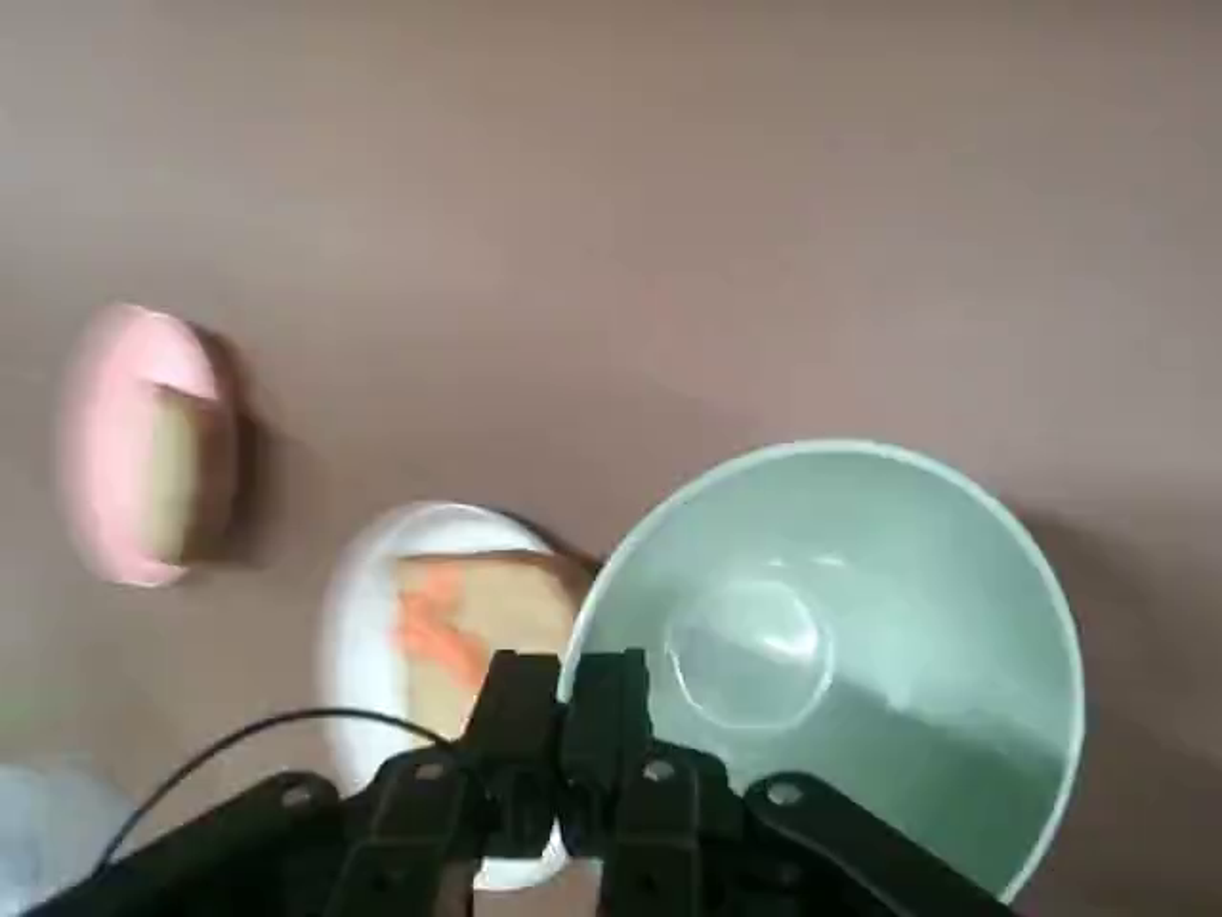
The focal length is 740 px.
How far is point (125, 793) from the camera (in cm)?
57.4
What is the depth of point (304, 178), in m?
0.464
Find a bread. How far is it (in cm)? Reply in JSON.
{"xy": [503, 600], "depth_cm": 32.3}
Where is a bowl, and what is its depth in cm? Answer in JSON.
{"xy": [846, 619], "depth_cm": 18.2}
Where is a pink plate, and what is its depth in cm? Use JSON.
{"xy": [134, 348], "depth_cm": 54.5}
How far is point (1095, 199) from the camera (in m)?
0.235
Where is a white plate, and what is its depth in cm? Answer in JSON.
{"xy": [363, 669], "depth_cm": 40.4}
